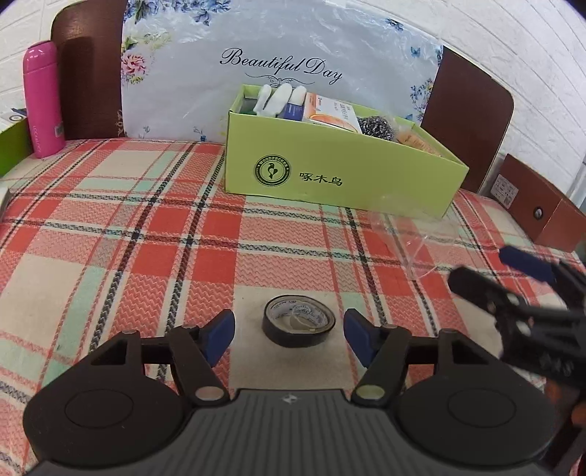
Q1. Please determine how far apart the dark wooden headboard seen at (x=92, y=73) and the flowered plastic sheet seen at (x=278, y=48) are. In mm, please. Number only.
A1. 297

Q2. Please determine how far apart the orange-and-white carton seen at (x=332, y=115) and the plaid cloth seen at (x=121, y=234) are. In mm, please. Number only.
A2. 248

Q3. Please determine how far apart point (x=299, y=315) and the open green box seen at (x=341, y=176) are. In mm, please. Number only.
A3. 159

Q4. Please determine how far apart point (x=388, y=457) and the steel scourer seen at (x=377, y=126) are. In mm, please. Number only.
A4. 320

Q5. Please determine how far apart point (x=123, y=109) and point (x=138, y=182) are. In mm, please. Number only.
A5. 186

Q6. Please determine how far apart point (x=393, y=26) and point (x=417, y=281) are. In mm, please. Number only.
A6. 360

